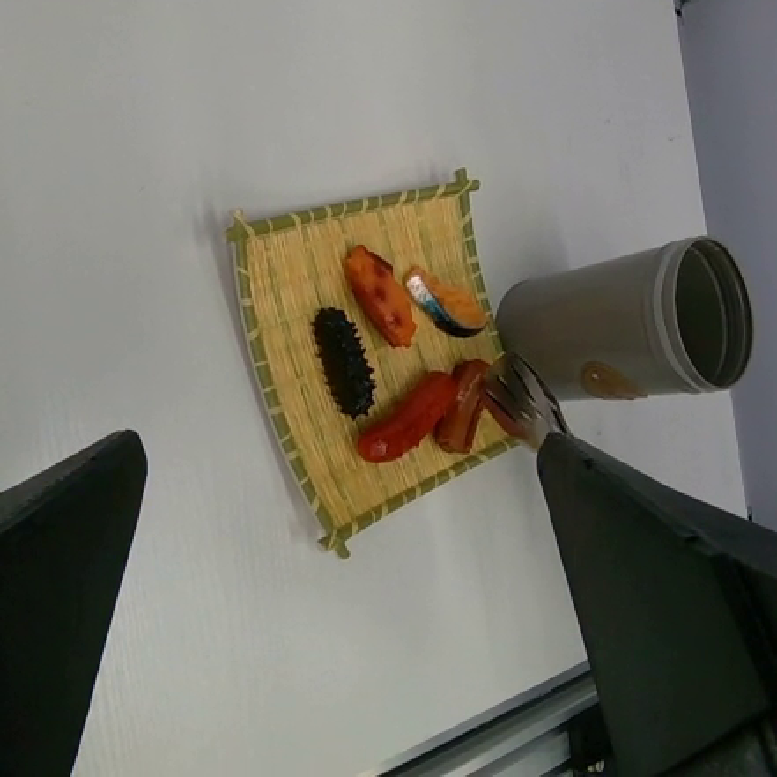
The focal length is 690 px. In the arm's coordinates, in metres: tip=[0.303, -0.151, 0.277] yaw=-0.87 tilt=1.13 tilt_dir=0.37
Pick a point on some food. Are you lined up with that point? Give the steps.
Food: at (377, 291)
Where the gripper would land if lowered vertically: (69, 461)
Error right in the picture ≈ 0.184 m
Error up in the picture ≈ 0.117 m
Picture right, in the arm's axes = (cos(yaw), sin(yaw)) = (cos(-0.87), sin(-0.87)) = (0.645, -0.764)
Picture up, in the arm's axes = (-sin(yaw), cos(yaw)) = (0.764, 0.645)
Move = error right × picture right + error up × picture up = 0.184 × (0.645, -0.764) + 0.117 × (0.764, 0.645) = (0.208, -0.065) m
New position = tip + move = (0.303, -0.151) + (0.208, -0.065) = (0.511, -0.216) m
Distance to move = √(0.208² + (-0.065)²) = 0.218 m
Lined up (within 0.02 m)? 0.218 ≥ 0.02, so no
